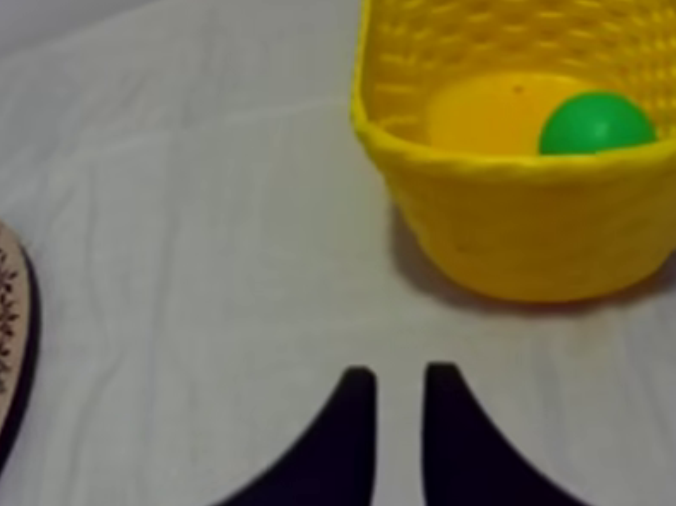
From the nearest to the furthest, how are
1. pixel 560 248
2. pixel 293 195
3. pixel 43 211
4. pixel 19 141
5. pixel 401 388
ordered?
pixel 560 248 → pixel 401 388 → pixel 293 195 → pixel 43 211 → pixel 19 141

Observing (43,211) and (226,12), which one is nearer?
(43,211)

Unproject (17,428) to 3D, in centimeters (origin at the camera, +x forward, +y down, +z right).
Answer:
(31.0, 9.1, -16.9)

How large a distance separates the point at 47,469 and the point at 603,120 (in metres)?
0.33

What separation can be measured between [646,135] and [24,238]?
14.92 inches

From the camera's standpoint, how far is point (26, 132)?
1.611 feet

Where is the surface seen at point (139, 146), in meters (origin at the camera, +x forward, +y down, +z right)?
(0.446, -0.073, -0.140)

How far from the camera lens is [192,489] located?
275 millimetres

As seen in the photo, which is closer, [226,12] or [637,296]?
[637,296]

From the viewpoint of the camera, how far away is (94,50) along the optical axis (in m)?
0.56

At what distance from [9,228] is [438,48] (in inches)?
12.27

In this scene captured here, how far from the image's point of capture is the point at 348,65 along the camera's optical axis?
1.522ft

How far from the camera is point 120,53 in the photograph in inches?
21.29

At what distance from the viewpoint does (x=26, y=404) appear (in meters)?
0.32

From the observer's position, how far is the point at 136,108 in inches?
18.80

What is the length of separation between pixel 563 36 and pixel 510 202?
8.50 inches

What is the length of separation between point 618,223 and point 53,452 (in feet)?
0.92

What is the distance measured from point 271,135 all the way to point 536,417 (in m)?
0.25

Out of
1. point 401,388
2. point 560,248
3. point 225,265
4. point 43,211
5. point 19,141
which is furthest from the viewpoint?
point 19,141

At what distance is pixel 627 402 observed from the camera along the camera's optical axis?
26.4cm

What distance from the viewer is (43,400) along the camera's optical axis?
0.32 meters

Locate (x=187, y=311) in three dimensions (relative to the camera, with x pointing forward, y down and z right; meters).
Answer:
(0.341, 0.031, -0.079)

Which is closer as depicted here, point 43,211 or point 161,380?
point 161,380
